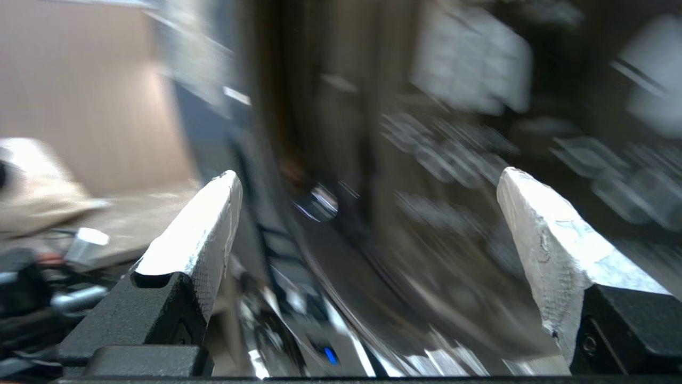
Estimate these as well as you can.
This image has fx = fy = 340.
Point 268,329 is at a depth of 111.0cm.
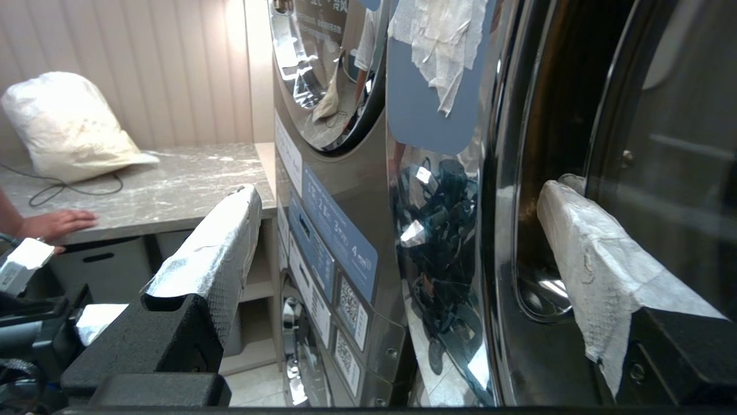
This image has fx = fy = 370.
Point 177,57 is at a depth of 134.3cm.
